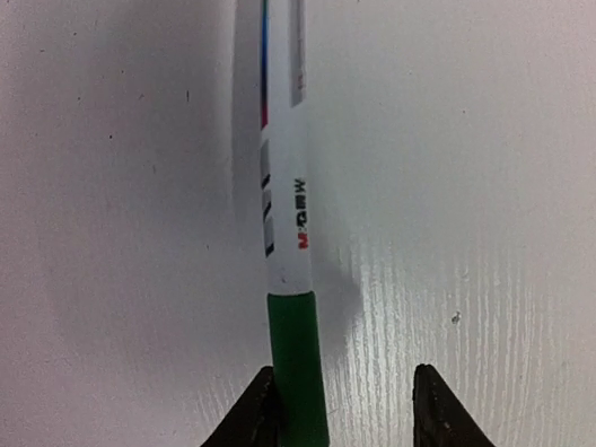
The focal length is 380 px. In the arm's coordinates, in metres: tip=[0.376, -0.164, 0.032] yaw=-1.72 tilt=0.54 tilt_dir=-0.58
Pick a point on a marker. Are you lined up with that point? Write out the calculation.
Marker: pixel (307, 443)
Spot straight below the gripper: (328, 336)
Gap right in the image ~ -0.014 m
Gap up in the image ~ -0.016 m
Image right, in the arm's axes = (cos(yaw), sin(yaw)) = (cos(-1.72), sin(-1.72)) = (-0.149, -0.989)
Image up, in the arm's axes = (-sin(yaw), cos(yaw)) = (0.989, -0.149)
Move = gap right * image right + gap up * image up = -0.014 * (-0.149, -0.989) + (-0.016) * (0.989, -0.149) = (-0.014, 0.016) m
Target = tip + move = (0.376, -0.164) + (-0.014, 0.016) = (0.362, -0.148) m
Distance to move = sqrt((-0.014)**2 + 0.016**2) = 0.021 m
Lined up (within 0.02 m)? 0.021 >= 0.02, so no
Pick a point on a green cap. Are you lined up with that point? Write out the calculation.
Green cap: pixel (291, 313)
Spot straight below the gripper: (328, 336)
Gap right in the image ~ -0.015 m
Gap up in the image ~ 0.021 m
Image right, in the arm's axes = (cos(yaw), sin(yaw)) = (cos(-1.72), sin(-1.72)) = (-0.149, -0.989)
Image up, in the arm's axes = (-sin(yaw), cos(yaw)) = (0.989, -0.149)
Move = gap right * image right + gap up * image up = -0.015 * (-0.149, -0.989) + 0.021 * (0.989, -0.149) = (0.023, 0.012) m
Target = tip + move = (0.376, -0.164) + (0.023, 0.012) = (0.399, -0.152) m
Distance to move = sqrt(0.023**2 + 0.012**2) = 0.026 m
Lined up (within 0.02 m)? 0.026 >= 0.02, so no
